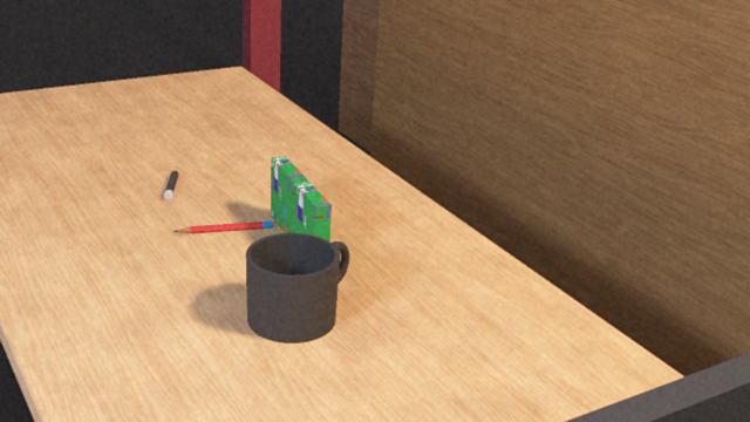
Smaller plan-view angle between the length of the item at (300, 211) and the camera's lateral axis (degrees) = 65 deg
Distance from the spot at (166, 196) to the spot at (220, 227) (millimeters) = 116 mm
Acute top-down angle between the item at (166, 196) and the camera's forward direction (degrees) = 5 deg
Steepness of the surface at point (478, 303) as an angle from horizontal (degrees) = 0 deg
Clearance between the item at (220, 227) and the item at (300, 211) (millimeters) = 8 mm
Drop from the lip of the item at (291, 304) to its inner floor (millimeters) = 67 mm
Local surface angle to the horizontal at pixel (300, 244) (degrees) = 89 deg
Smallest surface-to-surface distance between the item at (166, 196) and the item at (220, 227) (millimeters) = 93 mm
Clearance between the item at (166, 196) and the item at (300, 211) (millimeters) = 133 mm
